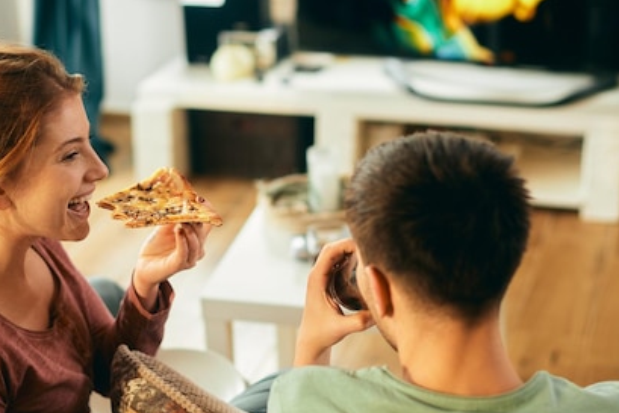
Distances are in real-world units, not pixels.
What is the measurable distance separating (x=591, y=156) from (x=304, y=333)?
8.40 feet

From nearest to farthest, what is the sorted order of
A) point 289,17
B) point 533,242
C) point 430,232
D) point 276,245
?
1. point 430,232
2. point 276,245
3. point 533,242
4. point 289,17

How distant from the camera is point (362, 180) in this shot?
1.22 metres

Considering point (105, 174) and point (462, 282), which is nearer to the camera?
point (462, 282)

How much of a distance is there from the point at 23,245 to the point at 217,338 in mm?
962

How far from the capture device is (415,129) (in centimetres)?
433

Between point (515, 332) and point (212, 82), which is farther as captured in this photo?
point (212, 82)

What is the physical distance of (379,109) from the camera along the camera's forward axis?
158 inches

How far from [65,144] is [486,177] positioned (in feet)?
2.30

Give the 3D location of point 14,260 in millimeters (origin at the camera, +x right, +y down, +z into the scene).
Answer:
(-446, 82, 1684)

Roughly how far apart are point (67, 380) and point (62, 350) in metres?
0.06

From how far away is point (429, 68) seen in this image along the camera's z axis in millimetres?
4216

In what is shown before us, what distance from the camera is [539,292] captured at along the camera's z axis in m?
3.46

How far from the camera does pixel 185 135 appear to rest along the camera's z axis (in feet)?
14.4

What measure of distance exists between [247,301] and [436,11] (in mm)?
1893

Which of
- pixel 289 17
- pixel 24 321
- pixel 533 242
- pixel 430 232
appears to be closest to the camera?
pixel 430 232

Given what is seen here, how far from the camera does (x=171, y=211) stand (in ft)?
6.12

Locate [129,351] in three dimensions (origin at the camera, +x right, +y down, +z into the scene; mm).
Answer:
(-250, 201, 1549)

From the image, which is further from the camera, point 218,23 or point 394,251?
point 218,23

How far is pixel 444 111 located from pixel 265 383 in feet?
7.13

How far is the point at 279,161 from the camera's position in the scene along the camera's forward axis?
174 inches

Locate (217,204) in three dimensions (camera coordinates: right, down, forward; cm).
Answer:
(-34, -1, 416)

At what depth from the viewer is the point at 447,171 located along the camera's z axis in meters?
1.17
